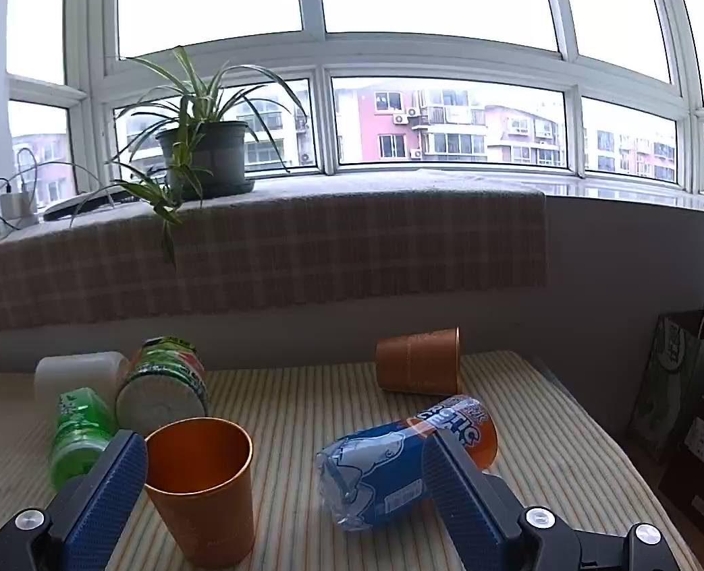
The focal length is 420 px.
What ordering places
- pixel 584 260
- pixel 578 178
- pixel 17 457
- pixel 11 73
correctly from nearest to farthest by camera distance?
pixel 17 457 → pixel 584 260 → pixel 11 73 → pixel 578 178

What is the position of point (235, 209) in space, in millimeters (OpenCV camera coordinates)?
(-132, -89, 464)

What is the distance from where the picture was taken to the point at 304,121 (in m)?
1.163

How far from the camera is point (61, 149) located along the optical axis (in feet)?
3.068

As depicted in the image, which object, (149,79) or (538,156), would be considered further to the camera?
(538,156)

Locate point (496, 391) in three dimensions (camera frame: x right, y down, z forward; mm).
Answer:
(155, 107, 411)

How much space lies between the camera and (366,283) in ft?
1.660

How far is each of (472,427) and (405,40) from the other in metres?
1.174

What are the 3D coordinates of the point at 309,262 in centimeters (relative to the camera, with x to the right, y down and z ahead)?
(-5.0, -2.7, 49.0)

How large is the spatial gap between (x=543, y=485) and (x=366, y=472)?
15.8cm

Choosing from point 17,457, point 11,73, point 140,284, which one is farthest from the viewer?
point 11,73

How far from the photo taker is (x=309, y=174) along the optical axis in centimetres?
120.2

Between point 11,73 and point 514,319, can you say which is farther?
point 11,73

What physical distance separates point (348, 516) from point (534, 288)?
16.67 inches

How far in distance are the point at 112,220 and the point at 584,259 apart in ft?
2.099

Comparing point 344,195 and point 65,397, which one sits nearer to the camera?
point 65,397

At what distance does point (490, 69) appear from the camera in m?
1.146

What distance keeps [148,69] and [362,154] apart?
69.6 cm

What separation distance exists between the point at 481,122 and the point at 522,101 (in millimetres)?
183

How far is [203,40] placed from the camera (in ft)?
3.401

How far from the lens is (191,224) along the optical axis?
0.460 metres

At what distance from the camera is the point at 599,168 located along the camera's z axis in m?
1.303

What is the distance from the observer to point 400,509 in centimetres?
23.8
